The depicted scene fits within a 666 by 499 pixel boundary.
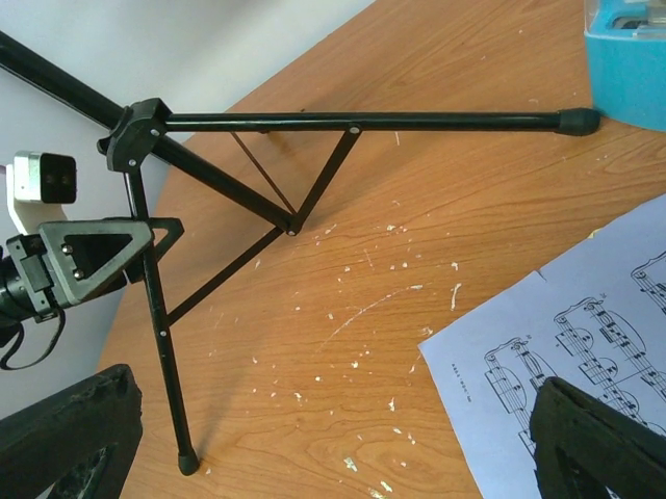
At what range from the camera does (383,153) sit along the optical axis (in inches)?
16.35

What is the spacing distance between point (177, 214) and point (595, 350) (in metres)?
0.694

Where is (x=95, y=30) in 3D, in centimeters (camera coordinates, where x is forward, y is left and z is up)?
(68.4, 40.4, 36.9)

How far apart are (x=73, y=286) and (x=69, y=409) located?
10.79 inches

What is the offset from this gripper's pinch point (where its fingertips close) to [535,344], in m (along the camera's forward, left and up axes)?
(0.143, -0.118, -0.025)

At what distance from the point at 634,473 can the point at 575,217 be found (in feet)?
0.752

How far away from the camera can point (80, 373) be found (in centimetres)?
75.9

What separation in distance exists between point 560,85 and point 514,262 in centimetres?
14.5

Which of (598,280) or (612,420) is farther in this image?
(598,280)

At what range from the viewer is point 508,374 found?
0.791 ft

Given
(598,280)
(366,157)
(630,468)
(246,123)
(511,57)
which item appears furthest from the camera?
(366,157)

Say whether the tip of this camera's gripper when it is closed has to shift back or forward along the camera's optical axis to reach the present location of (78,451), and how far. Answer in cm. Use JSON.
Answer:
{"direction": "back", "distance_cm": 2.0}

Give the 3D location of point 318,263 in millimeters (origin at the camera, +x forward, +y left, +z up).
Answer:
(414, 14, -16)

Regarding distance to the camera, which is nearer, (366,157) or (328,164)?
(328,164)

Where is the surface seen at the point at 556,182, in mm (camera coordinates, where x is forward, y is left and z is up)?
(276, -153, 45)

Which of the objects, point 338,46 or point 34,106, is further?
point 34,106

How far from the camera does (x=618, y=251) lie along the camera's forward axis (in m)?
0.228

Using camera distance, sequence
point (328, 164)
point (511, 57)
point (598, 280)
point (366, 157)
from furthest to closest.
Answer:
point (366, 157) > point (511, 57) > point (328, 164) > point (598, 280)

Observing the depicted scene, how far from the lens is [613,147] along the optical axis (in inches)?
10.22

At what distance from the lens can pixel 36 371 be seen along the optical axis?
2.336 ft

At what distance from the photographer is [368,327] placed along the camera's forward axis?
0.336 m

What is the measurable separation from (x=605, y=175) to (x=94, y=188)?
89.6 cm

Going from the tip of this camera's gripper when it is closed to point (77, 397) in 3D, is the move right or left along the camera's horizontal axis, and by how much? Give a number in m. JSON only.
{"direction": "left", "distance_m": 0.049}

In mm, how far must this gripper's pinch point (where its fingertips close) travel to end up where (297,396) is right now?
283

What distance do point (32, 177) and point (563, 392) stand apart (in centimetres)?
37.9

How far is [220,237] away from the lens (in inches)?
23.23

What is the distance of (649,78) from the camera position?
22.0 centimetres
